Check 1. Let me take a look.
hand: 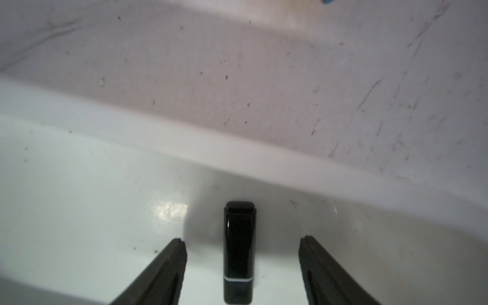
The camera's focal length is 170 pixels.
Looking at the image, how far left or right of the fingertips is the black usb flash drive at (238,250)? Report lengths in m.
0.002 m left.
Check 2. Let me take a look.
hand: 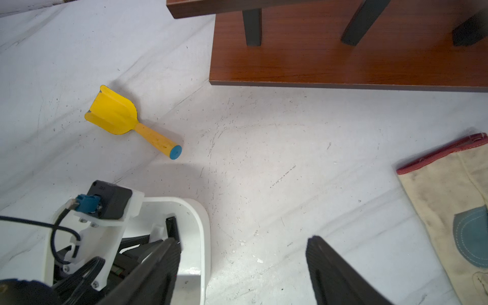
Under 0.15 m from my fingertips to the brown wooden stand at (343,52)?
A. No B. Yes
A
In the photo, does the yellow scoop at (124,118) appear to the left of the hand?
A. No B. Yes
B
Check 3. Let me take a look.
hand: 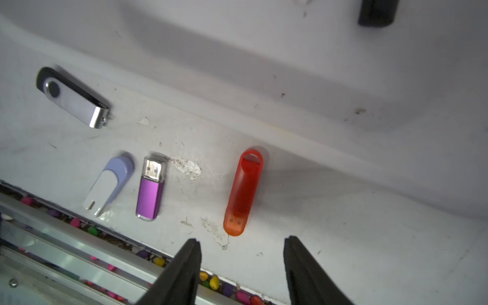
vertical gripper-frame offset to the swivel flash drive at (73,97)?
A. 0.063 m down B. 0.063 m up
B
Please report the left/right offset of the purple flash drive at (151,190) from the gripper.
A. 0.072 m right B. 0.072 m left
B
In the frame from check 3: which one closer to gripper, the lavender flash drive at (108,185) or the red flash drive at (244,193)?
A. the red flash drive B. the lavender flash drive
A
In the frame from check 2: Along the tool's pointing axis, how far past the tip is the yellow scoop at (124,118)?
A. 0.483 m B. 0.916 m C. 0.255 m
C
